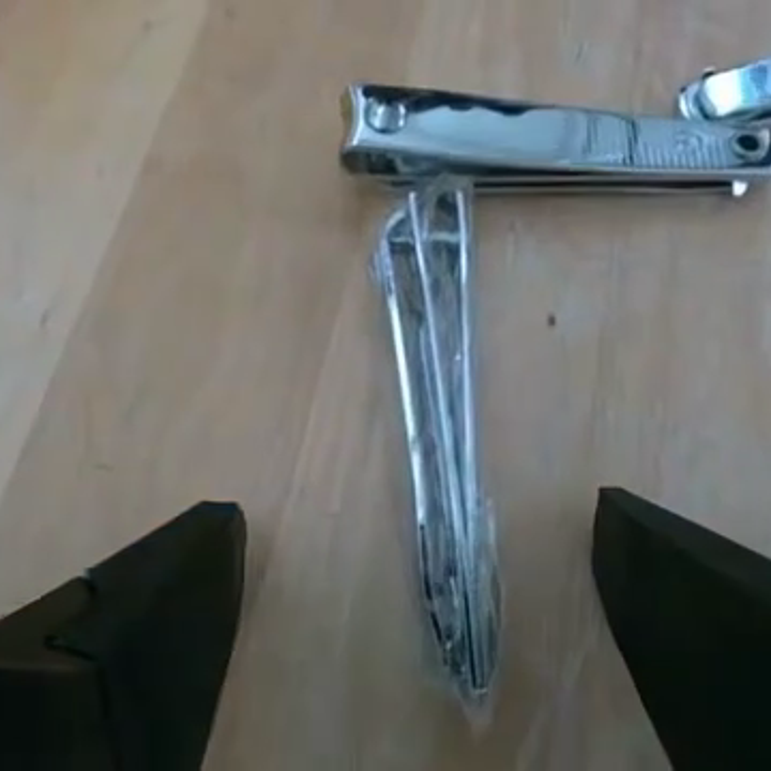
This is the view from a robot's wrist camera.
**In a straight line, how far is the silver nail clipper at <551, 138> from the fingertips?**
73 millimeters from the fingertips.

